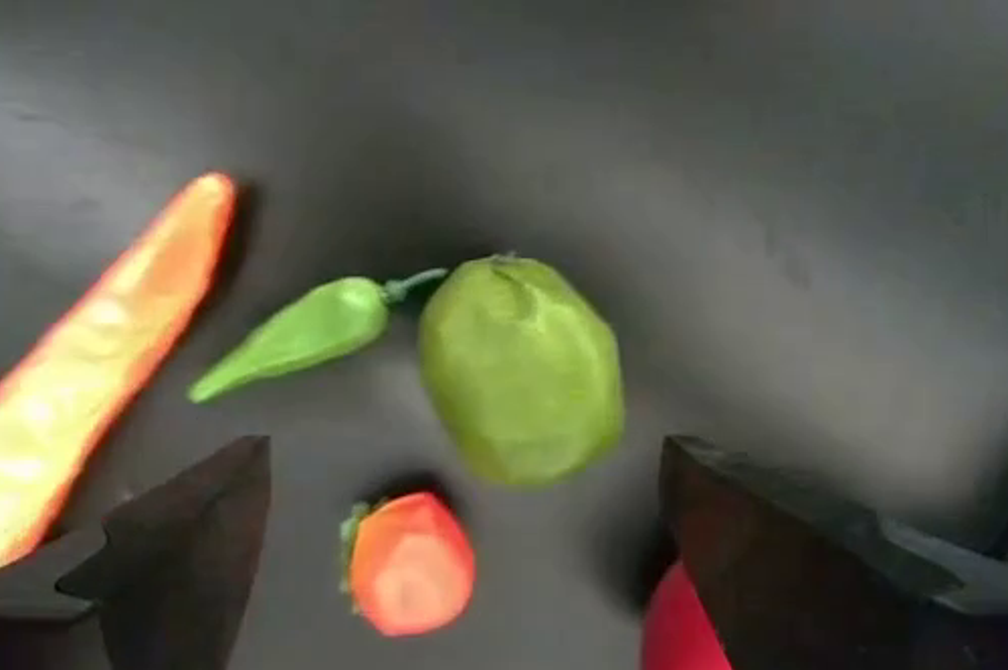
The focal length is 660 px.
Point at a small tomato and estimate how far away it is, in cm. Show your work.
Pixel: (409, 562)
Edge pixels: (390, 499), (421, 633)
Size in the image = sqrt((421 - 390)^2 + (633 - 499)^2) = 138 px
Real size: about 3.3 cm
Distance = focal length * real size / size in the image = 660 * 3.3 / 138 = 15.8 cm
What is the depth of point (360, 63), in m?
0.158
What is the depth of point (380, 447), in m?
0.182
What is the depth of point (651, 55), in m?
0.156
